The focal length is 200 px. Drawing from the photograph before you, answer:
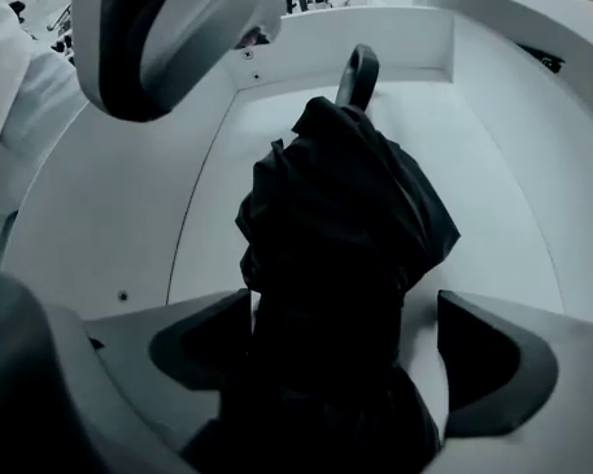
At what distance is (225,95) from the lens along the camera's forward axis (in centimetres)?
23.8

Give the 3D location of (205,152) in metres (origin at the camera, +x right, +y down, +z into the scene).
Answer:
(-0.112, -0.095, 0.218)

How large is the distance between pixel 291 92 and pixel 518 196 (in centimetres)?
27.8

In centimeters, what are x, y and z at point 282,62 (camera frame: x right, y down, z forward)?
(-3.2, -23.5, 21.1)

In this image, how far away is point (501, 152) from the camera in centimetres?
10.3

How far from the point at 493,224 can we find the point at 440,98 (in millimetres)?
162

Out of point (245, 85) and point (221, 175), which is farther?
point (245, 85)

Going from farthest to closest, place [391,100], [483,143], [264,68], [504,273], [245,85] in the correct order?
[245,85] > [264,68] > [391,100] > [483,143] > [504,273]

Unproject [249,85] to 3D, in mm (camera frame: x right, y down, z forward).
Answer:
(-83, -226, 251)

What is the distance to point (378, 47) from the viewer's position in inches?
6.41

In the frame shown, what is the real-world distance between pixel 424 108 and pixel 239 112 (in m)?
0.234

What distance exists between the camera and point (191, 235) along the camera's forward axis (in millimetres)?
180

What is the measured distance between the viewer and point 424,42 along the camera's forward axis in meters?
0.137

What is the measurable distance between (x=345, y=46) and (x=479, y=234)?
264 mm

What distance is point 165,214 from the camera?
0.569 ft

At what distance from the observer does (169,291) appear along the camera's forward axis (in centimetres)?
16.8

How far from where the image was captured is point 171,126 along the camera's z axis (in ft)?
0.569

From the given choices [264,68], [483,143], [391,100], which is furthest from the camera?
[264,68]

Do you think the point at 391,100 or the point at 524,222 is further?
the point at 391,100

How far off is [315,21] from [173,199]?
0.258m

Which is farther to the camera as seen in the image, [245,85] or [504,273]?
[245,85]

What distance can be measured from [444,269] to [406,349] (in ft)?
0.181

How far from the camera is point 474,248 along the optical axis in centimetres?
10.0
